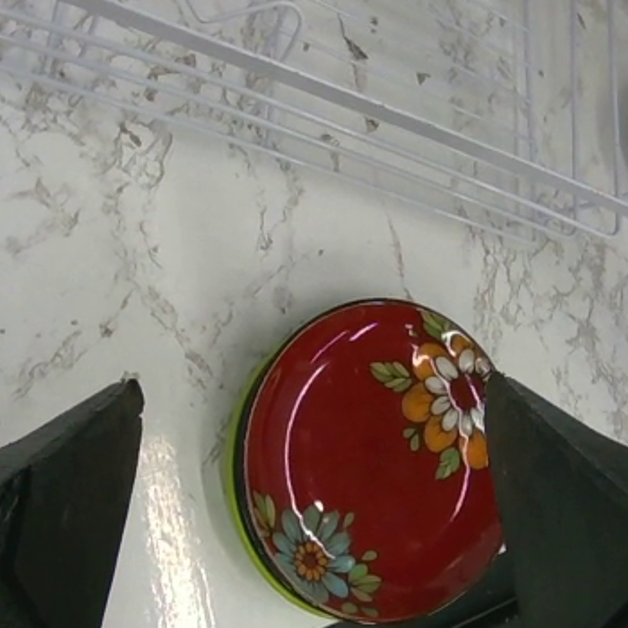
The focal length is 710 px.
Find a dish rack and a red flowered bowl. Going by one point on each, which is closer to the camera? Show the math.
Dish rack: at (341, 27), depth ≈ 43.2 cm
Red flowered bowl: at (363, 485), depth ≈ 35.3 cm
Depths: 35.3 < 43.2
Closer to the camera: red flowered bowl
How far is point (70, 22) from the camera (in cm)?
34.6
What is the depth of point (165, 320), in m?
0.34
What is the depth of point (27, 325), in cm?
30.9
